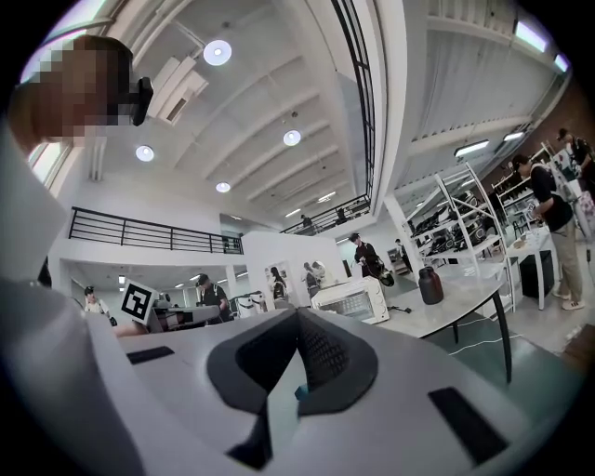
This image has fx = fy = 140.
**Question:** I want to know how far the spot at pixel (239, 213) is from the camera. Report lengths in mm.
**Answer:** approximately 6721 millimeters

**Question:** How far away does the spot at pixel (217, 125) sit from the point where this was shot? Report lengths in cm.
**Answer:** approximately 345.7 centimeters

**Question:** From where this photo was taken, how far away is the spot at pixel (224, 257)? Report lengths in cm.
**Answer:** approximately 513.4 centimeters

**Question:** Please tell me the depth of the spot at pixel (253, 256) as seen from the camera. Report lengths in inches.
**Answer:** approximately 222.6 inches

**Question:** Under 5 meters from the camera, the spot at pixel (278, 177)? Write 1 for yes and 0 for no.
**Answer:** 0

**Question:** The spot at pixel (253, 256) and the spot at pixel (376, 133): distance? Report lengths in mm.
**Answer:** approximately 5512 millimeters

